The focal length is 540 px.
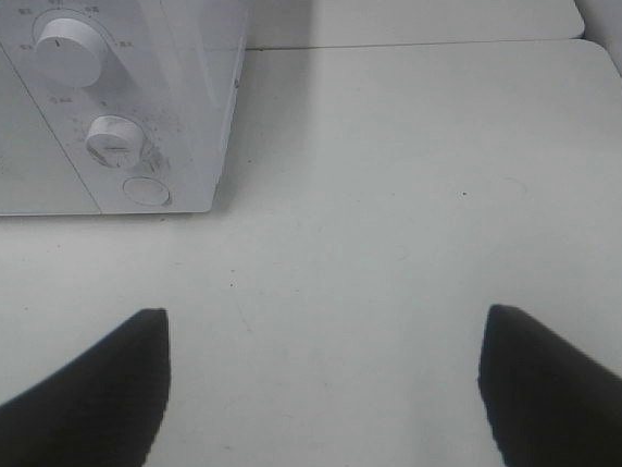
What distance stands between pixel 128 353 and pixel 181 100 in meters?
0.300

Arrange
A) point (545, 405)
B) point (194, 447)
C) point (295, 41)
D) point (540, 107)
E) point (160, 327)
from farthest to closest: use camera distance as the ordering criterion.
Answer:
point (295, 41) > point (540, 107) > point (194, 447) > point (160, 327) > point (545, 405)

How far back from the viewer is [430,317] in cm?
40.4

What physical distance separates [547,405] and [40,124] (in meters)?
0.378

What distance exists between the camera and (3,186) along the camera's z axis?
1.425ft

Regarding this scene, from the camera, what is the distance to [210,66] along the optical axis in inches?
17.50

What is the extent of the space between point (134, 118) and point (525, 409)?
0.332 meters

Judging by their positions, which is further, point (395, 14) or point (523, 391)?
point (395, 14)

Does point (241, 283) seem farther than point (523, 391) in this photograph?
Yes

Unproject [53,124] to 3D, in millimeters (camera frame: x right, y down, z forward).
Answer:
(-177, -75, 377)

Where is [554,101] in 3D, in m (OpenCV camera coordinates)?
(0.243, -0.132, 0.535)

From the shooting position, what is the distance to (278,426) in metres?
0.366

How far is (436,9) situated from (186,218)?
0.400 m

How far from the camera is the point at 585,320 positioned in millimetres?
396

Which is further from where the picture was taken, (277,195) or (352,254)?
(277,195)

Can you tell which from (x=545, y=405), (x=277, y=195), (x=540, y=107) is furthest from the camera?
(x=540, y=107)

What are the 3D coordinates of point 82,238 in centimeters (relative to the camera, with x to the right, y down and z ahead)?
(-19.3, 0.4, 46.8)

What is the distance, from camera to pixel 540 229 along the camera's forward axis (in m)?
0.445

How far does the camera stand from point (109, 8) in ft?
0.995

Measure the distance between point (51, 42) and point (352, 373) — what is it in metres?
0.279

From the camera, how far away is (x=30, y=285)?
444mm

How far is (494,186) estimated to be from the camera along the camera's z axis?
47.5 centimetres
